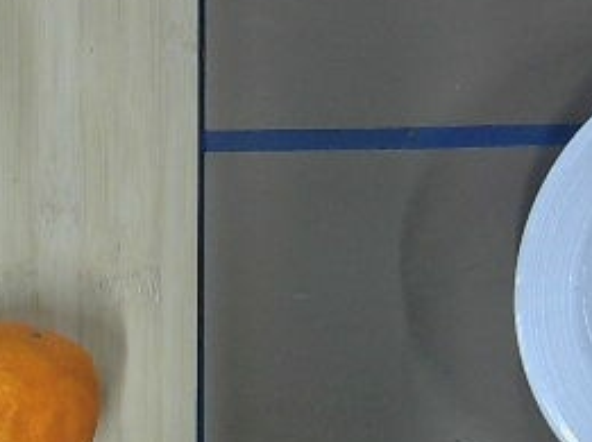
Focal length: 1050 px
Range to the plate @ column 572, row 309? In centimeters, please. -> 49.5 centimeters
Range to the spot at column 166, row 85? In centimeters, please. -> 47.7 centimeters
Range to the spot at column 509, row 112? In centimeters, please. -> 50.9 centimeters
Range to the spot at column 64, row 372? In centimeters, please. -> 42.8 centimeters
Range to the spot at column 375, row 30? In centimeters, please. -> 49.5 centimeters
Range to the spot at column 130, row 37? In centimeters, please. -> 47.2 centimeters
